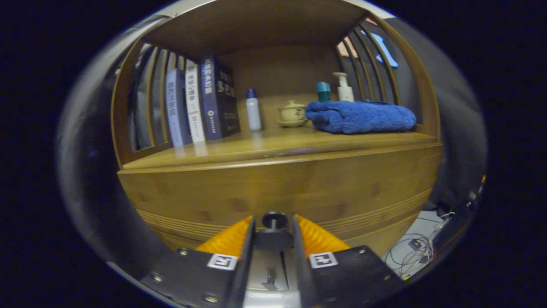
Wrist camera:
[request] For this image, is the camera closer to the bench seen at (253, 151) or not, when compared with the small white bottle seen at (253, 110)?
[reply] Yes
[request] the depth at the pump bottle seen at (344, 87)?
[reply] 36.3 centimetres
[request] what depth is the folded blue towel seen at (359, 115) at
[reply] 16.8 centimetres
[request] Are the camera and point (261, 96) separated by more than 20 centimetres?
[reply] Yes
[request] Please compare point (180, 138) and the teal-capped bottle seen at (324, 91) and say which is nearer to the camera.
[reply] Point (180, 138)
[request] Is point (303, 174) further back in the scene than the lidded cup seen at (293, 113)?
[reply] No
